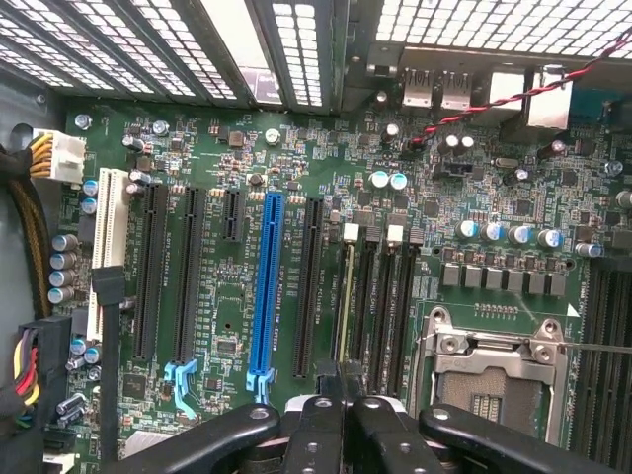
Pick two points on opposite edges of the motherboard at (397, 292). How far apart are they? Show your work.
Real size ≈ 26.8 cm
Opposite edges: (69, 286), (587, 296)
Size in the image = √((587 - 69)² + (296 - 286)²) = 518 px
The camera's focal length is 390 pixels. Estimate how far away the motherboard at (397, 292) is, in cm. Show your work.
Depth = focal length × real size / size in the image = 390 × 26.8 / 518 = 20.2 cm
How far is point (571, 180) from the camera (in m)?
0.192
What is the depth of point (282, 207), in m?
0.194
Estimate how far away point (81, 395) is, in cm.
20.6
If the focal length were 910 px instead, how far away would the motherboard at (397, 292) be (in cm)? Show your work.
Depth = focal length × real size / size in the image = 910 × 26.8 / 518 = 47.1 cm
